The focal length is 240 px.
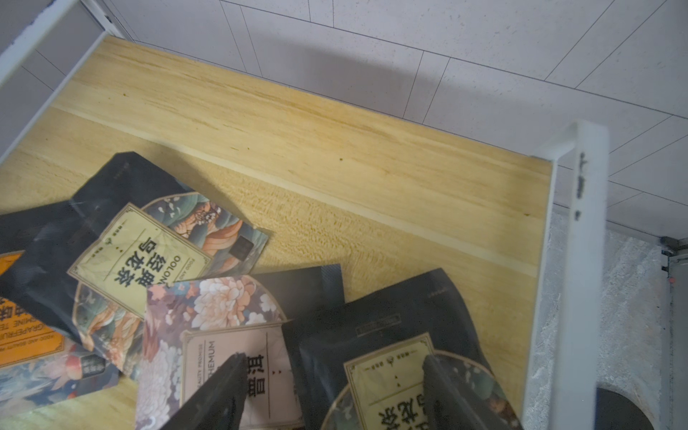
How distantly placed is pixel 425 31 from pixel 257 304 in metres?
0.37

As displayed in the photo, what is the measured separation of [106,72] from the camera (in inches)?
6.08

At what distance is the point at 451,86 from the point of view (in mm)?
364

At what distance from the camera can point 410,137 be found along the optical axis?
13.4 cm

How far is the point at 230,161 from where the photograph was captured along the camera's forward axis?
0.438ft

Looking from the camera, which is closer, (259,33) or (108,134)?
(108,134)

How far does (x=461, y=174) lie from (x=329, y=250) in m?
0.08

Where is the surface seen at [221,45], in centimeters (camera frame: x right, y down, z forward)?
(-21.5, -32.8, 46.3)

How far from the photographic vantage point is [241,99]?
5.71 inches

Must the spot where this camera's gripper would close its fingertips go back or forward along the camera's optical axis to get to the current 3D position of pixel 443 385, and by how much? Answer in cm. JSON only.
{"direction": "back", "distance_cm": 1.7}

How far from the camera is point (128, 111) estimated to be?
146 millimetres

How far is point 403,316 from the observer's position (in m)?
0.10

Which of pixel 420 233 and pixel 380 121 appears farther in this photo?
pixel 380 121

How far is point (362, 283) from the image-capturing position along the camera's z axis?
0.11 m

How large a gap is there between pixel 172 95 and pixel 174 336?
0.13 meters

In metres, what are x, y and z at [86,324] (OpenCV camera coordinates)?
(-0.106, 0.038, 0.103)

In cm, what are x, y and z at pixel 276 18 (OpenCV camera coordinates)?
(-8.8, -30.4, 37.4)

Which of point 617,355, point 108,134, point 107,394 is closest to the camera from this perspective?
point 107,394

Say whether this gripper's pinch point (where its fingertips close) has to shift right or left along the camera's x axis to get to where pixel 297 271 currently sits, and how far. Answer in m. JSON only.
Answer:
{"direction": "left", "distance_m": 0.017}

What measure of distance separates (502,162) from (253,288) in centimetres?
13.9

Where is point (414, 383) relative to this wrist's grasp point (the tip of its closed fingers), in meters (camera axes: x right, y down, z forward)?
(0.031, 0.005, -0.002)

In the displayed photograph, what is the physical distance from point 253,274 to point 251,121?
0.276 ft

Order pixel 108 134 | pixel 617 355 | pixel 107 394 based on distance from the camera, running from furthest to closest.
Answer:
pixel 617 355
pixel 108 134
pixel 107 394

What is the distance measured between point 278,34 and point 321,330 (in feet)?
1.50

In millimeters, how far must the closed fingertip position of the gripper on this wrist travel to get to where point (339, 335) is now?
11

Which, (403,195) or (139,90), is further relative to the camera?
(139,90)

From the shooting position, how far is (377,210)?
0.12m
